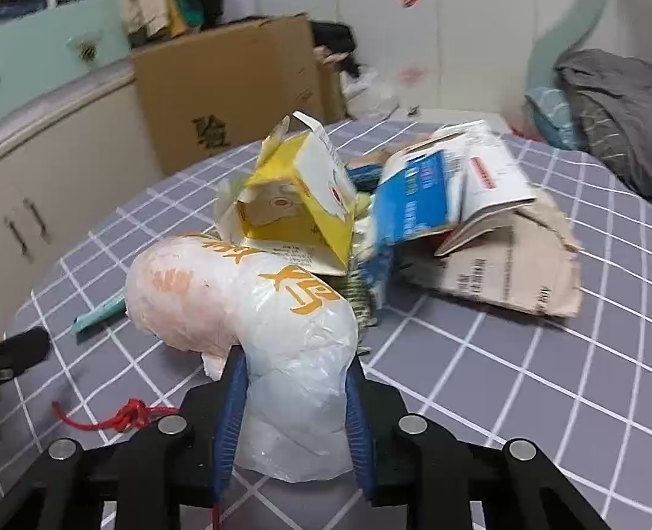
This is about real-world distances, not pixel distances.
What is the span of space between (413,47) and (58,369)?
1.503 m

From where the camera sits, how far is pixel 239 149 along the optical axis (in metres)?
0.389

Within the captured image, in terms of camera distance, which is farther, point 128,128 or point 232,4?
point 232,4

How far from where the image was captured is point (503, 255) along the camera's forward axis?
7.59 inches

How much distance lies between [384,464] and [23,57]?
105.8 centimetres

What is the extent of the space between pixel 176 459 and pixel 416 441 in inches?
2.00

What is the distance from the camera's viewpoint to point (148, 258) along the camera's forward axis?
0.137m

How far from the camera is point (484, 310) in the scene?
0.608 feet

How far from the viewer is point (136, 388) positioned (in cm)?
16.5

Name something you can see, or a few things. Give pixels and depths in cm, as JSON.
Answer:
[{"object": "checked table", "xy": [559, 390], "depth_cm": 14.1}, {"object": "yellow carton", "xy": [296, 206], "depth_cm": 15.4}]

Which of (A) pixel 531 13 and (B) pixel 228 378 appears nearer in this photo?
(B) pixel 228 378

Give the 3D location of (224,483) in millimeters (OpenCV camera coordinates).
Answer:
(-20, 46, 65)

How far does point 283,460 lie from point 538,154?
36.2cm

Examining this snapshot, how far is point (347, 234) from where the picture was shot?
0.548 feet

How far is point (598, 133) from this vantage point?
2.446 ft

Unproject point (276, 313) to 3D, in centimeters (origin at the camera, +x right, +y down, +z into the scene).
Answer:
(-1.5, 1.5, 11.1)

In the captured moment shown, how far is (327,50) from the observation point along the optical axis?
3.670 feet

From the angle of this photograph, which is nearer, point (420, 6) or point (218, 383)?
point (218, 383)
